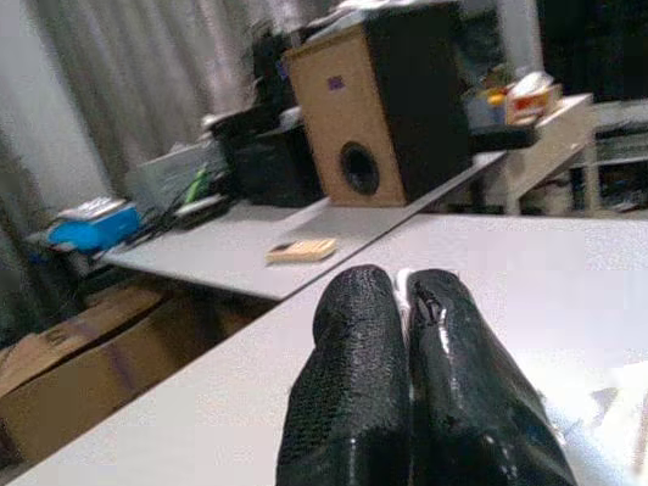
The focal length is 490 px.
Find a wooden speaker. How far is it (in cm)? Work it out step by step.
Pixel: (376, 83)
Edge pixels: (370, 19), (393, 205)
Span in pixels = √((393 − 370)² + (205 − 19)²) = 187 px
Actual span ≈ 32.2 cm
Distance from the camera = focal length × actual span / span in pixels = 490 × 32.2 / 187 = 84.4 cm
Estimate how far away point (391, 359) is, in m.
0.066
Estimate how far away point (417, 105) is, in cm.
89.2
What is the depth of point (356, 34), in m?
0.808
